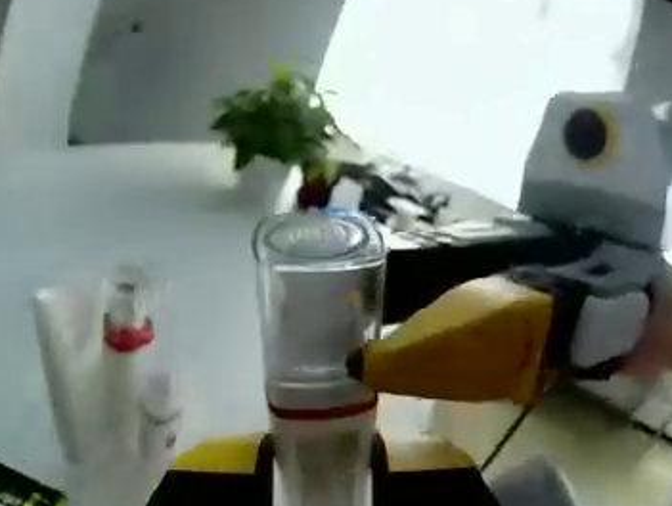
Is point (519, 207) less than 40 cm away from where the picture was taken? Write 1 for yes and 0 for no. 1
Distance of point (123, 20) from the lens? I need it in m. 2.532
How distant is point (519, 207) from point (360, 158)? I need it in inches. 40.7
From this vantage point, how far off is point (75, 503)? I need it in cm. 22.1
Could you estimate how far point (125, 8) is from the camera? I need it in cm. 251.0
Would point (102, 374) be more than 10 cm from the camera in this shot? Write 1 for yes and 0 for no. 1
